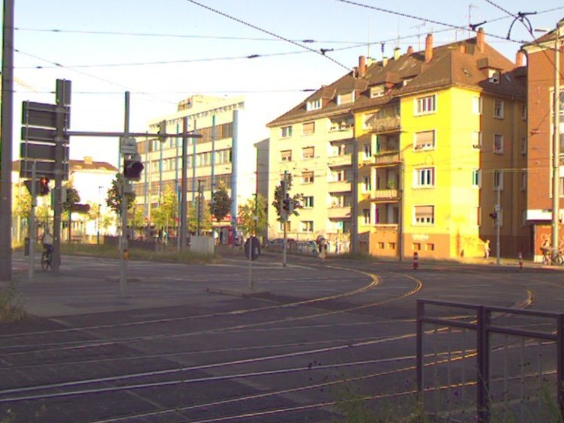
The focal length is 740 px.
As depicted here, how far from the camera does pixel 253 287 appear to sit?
1783cm

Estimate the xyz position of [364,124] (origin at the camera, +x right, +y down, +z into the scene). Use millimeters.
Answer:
(8525, -8783, 78462)

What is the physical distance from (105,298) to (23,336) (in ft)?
16.5

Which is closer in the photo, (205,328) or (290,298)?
(205,328)

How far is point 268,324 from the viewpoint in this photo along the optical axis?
11.4 m

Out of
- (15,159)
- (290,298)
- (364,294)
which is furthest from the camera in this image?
(15,159)

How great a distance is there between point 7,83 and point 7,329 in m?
16.4

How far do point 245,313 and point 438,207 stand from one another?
185 ft

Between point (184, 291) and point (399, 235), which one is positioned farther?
point (399, 235)

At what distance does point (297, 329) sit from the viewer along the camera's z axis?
1074 cm

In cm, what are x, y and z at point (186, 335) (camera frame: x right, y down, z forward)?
(-129, 160, 985)

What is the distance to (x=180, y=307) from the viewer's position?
44.3ft

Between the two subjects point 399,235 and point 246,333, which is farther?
point 399,235

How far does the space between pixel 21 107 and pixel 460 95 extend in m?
49.0

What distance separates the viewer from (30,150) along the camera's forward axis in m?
26.9

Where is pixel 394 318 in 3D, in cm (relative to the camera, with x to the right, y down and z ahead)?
(187, 172, 1253)

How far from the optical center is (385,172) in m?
75.8

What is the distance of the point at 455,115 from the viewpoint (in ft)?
221

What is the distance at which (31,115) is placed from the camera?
2692 centimetres

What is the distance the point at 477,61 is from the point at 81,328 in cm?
6616

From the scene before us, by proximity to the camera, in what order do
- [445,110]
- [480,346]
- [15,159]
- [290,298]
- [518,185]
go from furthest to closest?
[518,185], [445,110], [15,159], [290,298], [480,346]

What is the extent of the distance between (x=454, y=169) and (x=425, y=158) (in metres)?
2.82

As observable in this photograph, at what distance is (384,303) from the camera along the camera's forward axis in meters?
15.1
